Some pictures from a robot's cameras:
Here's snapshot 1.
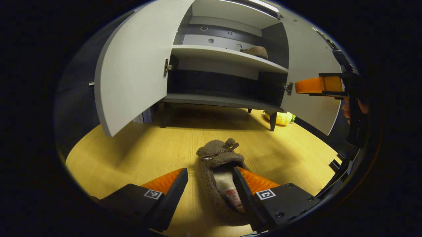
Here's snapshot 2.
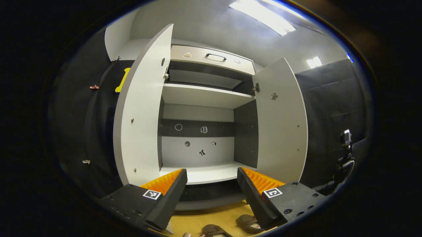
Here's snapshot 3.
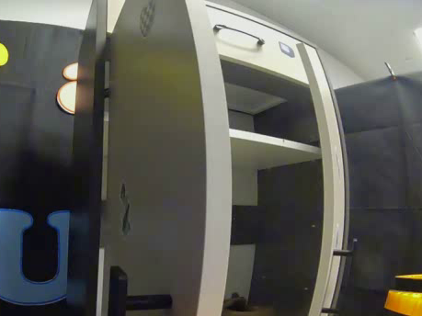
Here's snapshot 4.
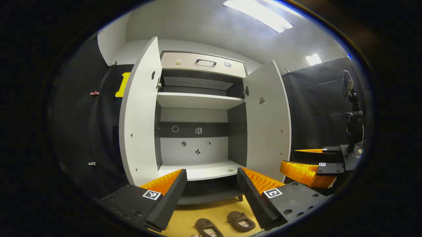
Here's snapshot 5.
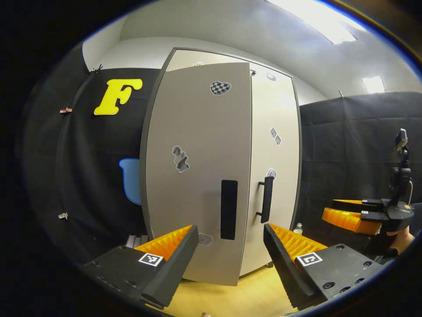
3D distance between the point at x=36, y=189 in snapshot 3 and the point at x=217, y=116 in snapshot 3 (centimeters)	71.9
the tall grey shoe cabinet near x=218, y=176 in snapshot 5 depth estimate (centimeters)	30.3
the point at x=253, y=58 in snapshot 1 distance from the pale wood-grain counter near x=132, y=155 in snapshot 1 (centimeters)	49.0
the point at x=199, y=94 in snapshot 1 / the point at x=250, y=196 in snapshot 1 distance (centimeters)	37.0
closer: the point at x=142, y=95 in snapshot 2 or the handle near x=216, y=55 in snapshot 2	point at x=142, y=95 in snapshot 2
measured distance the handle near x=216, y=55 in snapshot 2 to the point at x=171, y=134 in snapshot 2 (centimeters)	58.7
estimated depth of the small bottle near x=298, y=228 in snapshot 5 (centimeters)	65.6
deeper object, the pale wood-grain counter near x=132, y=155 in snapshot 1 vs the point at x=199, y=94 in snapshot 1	point at x=199, y=94 in snapshot 1
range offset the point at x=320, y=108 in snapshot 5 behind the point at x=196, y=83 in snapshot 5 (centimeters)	60.2
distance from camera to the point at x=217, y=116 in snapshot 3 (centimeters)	16.5
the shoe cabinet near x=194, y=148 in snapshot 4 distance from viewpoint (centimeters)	69.2
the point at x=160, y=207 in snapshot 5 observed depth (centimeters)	32.8
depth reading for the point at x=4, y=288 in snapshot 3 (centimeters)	57.4
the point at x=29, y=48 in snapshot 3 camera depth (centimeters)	76.4
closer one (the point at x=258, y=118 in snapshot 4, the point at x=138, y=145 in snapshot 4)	point at x=138, y=145 in snapshot 4
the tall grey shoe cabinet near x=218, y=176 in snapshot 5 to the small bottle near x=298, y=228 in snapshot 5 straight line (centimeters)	77.4
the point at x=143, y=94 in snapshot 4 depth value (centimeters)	25.3
